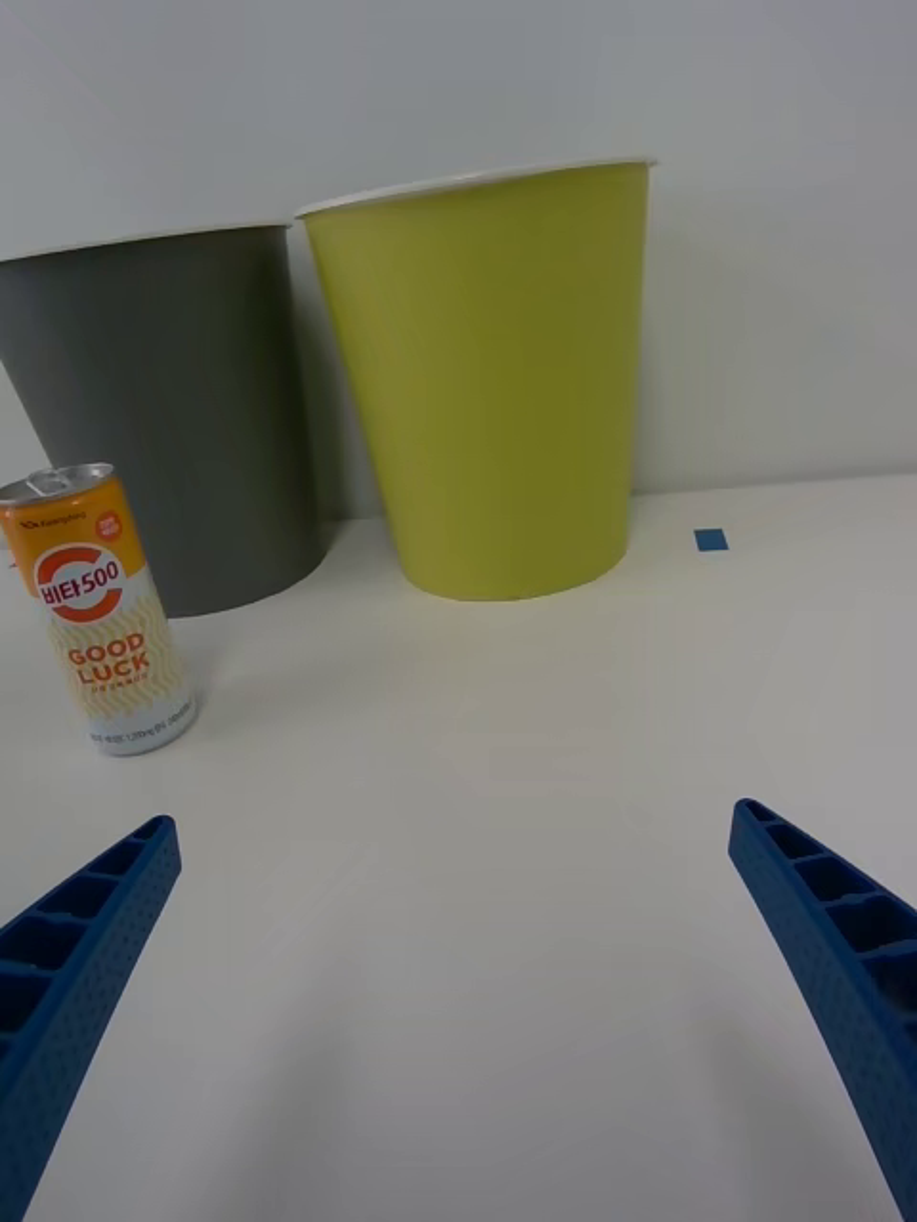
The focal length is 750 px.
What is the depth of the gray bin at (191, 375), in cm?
46.0
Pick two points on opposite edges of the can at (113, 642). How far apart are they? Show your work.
Real size ≈ 14.0 cm
Opposite edges: (48, 468), (152, 747)
Apparent size = sqrt((152 - 48)^2 + (747 - 468)^2) = 298 px
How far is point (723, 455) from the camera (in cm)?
58.3
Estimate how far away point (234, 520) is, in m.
0.488
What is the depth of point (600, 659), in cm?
39.1
